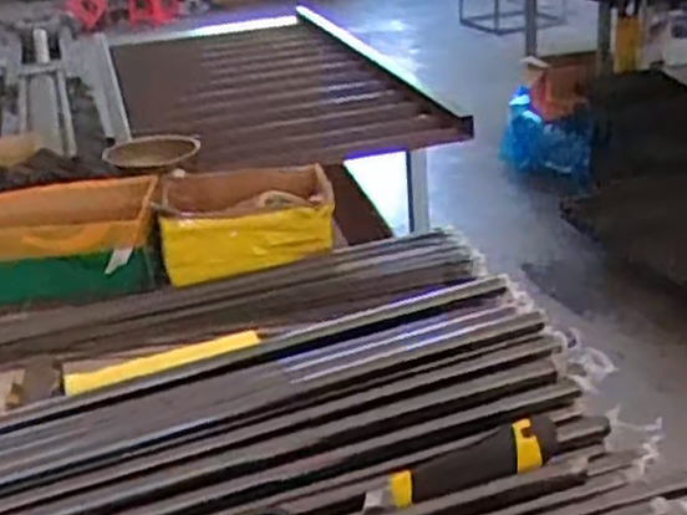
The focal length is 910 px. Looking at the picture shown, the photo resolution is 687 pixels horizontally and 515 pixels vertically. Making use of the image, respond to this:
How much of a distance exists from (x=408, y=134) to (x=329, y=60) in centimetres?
37.2

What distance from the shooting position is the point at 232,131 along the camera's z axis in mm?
1898

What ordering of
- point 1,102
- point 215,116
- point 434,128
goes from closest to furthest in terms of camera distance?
point 434,128, point 215,116, point 1,102

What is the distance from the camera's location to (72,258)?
105.2 cm

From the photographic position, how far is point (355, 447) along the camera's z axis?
71.4 centimetres

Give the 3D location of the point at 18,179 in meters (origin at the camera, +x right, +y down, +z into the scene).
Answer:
(-0.406, -0.097, 1.143)

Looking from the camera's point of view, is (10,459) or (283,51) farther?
(283,51)

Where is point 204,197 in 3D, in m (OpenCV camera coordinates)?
(-0.183, -0.080, 1.204)

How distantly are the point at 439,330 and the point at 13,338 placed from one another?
0.480 metres

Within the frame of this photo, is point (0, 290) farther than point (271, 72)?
No

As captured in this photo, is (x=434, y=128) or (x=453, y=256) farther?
(x=434, y=128)

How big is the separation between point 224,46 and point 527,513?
5.647 ft

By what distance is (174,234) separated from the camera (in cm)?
107.3

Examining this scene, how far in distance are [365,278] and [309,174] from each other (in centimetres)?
19.2

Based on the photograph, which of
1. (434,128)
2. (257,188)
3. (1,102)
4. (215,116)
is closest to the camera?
(257,188)

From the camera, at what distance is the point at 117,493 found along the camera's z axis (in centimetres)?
67.4

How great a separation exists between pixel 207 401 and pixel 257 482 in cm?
8.9

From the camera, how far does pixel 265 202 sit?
1119 millimetres

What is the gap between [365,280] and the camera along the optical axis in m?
1.039

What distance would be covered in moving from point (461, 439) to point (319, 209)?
1.376ft

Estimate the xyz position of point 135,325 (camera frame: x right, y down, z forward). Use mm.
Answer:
(-226, 74, 991)

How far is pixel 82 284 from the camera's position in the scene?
3.532ft

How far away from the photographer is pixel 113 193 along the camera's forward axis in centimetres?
110.6
